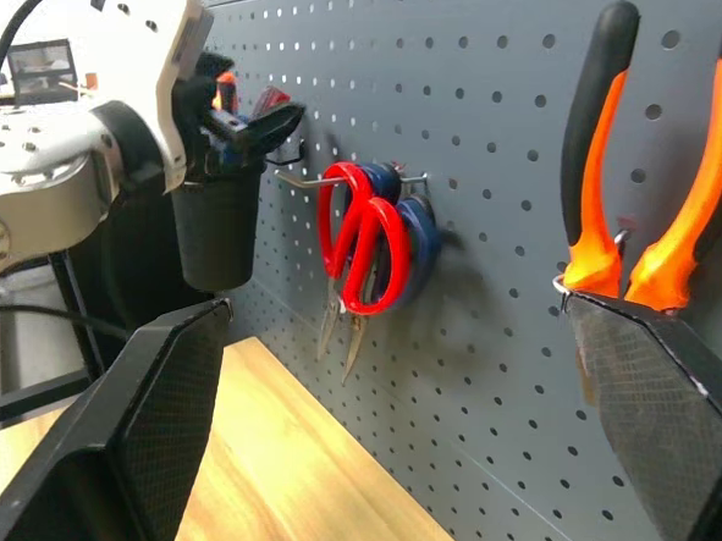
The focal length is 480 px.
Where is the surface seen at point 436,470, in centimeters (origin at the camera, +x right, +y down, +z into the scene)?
(5.8, 15.3, 36.7)

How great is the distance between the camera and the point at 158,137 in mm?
255

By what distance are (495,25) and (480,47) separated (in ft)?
0.04

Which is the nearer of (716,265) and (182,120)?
(716,265)

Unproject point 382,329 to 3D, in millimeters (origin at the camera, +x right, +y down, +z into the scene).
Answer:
(16, 45, 367)

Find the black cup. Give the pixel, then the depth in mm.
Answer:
(218,241), 386 mm

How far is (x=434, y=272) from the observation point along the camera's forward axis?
296 mm

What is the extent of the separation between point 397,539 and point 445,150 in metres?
0.30

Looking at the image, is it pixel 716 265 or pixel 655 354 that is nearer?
pixel 655 354

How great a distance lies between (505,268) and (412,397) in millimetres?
155

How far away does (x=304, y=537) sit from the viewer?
373 mm

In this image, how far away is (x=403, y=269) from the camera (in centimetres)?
25.8

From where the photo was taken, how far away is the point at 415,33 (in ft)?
0.84

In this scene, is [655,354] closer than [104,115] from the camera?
Yes

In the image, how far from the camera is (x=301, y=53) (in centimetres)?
35.3

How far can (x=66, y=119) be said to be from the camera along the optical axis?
23.5 cm

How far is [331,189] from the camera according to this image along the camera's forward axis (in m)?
0.33

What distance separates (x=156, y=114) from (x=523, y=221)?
0.20 meters
